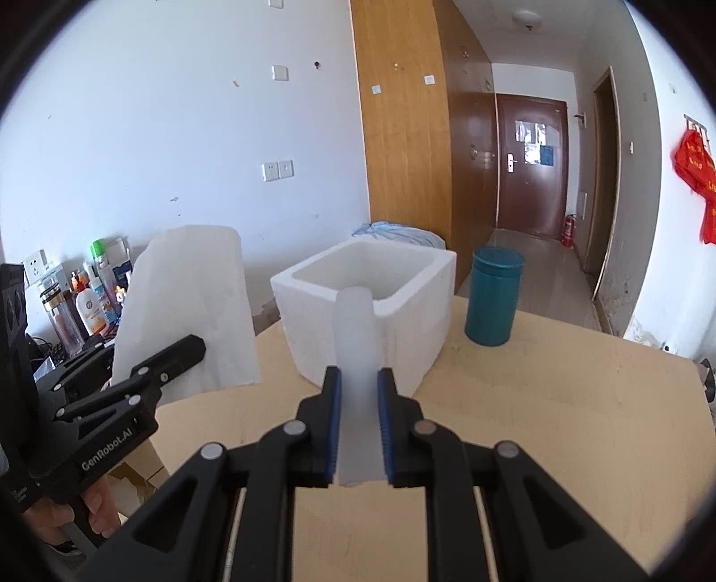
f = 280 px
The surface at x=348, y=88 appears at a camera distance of 132.9 cm.
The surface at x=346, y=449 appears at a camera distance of 11.3 cm.
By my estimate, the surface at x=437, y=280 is 30.6 cm from the camera.
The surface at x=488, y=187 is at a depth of 255.8 cm.
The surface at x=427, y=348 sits 34.4 cm from the camera.
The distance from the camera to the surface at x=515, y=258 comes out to 37.0 cm.
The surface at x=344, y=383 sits 13.0 cm from the camera.
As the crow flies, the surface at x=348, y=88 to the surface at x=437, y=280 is 168.7 cm.
